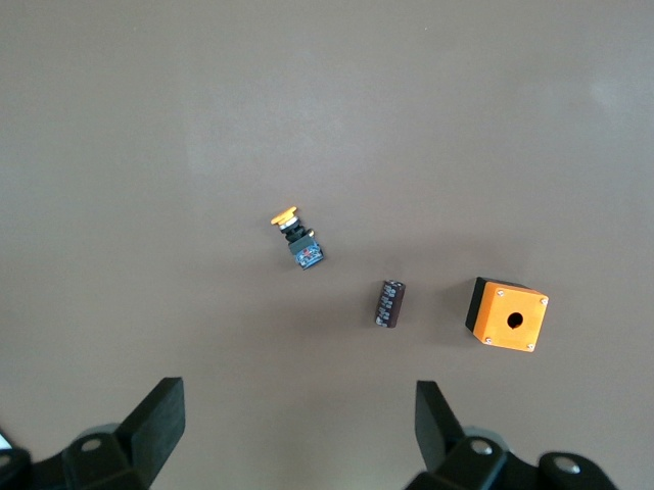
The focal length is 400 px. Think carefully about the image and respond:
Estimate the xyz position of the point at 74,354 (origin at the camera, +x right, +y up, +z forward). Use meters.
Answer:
(-0.370, -0.157, 0.567)

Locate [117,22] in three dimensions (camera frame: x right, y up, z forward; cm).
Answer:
(-27.0, 28.4, 49.7)

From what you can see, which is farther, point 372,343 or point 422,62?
point 372,343

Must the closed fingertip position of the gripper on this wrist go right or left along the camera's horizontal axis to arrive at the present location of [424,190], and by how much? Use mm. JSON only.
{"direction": "right", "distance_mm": 141}

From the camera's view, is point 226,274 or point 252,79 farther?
point 226,274

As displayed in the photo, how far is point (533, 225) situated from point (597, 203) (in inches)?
3.67

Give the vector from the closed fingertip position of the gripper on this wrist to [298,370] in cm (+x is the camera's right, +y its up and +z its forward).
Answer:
(-3.4, -12.2, 41.6)

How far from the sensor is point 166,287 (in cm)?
55.5

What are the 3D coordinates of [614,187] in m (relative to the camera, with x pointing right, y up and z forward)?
(0.397, 0.083, 0.545)

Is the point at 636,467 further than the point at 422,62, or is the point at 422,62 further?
the point at 636,467

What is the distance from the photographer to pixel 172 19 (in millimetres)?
498

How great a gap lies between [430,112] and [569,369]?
17.02 inches

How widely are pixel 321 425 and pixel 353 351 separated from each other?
0.127 meters

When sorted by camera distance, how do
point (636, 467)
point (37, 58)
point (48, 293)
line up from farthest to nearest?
1. point (636, 467)
2. point (48, 293)
3. point (37, 58)

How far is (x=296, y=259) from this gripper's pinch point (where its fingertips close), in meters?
0.366

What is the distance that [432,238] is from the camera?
552mm

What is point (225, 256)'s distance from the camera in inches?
21.63

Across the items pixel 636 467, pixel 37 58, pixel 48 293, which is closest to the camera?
pixel 37 58

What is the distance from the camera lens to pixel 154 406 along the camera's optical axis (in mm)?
126

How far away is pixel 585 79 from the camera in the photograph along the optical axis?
521 millimetres

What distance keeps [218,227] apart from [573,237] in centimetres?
49.9

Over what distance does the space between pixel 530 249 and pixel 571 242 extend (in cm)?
5.9

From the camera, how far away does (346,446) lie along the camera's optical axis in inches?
23.69

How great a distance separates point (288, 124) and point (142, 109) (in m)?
0.192

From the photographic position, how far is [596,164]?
1.771 ft

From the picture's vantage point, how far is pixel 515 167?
0.538 meters

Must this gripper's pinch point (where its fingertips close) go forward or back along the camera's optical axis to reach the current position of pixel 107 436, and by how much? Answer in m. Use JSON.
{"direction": "back", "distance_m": 0.052}
